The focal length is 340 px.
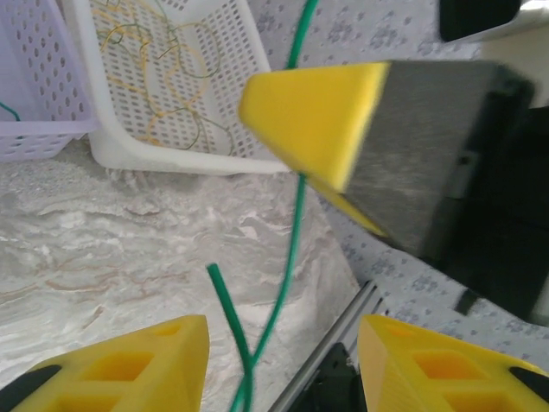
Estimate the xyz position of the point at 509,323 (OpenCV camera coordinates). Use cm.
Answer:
(43.0, 21.5, 60.9)

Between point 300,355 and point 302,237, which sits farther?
point 302,237

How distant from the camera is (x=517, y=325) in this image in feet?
1.98

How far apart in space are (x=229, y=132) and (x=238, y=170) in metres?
0.17

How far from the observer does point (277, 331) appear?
1.519 feet

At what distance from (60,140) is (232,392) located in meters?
0.31

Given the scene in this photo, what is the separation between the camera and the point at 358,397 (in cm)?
42.0

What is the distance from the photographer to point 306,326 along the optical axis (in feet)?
1.68

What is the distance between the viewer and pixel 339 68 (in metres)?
0.09

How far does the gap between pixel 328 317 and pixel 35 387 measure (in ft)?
1.79

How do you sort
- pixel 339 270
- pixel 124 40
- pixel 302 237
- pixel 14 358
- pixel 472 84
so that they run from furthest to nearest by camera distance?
pixel 339 270
pixel 302 237
pixel 124 40
pixel 14 358
pixel 472 84

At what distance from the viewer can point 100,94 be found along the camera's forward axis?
10.48 inches

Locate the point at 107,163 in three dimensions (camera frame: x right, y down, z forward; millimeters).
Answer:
(-169, -43, 345)

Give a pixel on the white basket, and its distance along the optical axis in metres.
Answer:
[188,158], 0.310 metres

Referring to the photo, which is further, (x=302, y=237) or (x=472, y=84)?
(x=302, y=237)

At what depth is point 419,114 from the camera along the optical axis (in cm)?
8.9

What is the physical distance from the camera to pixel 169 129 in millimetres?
442

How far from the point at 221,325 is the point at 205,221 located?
0.426 feet
